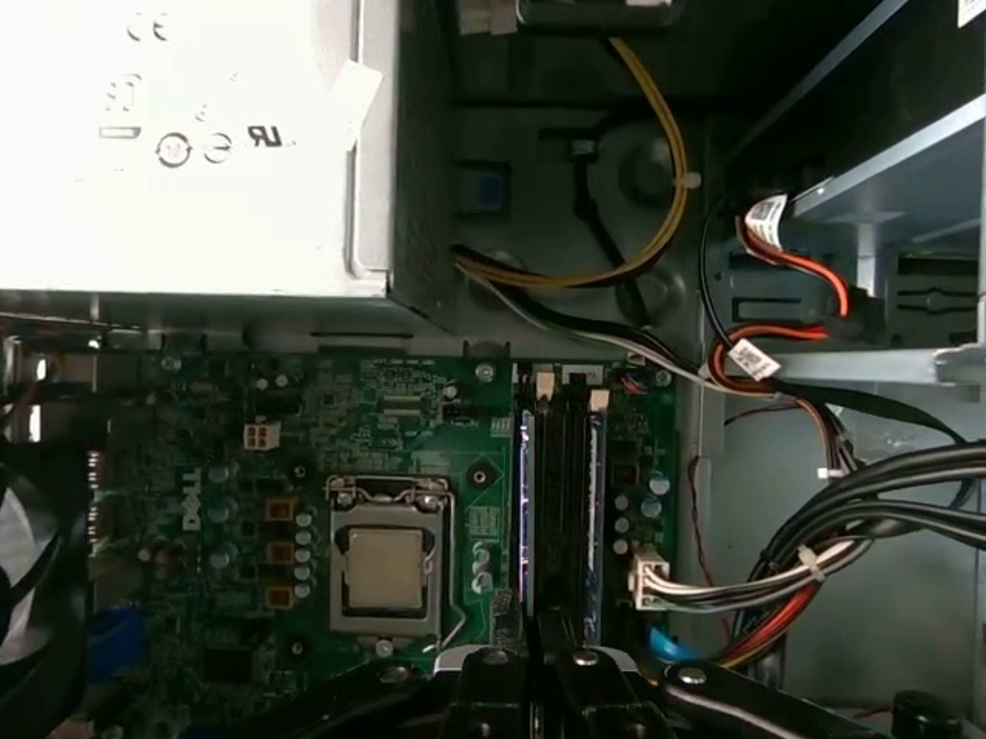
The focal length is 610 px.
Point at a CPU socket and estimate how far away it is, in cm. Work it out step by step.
Pixel: (392, 522)
Edges: (390, 476), (390, 636)
Apparent size = 636 - 476 = 160 px
True size ≈ 6.6 cm
Distance from the camera = focal length · true size / apparent size = 610 · 6.6 / 160 = 25.2 cm
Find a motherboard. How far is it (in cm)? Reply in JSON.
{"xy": [316, 514], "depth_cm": 25.3}
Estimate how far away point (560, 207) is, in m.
0.261
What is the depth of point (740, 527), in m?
0.266
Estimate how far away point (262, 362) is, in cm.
25.5
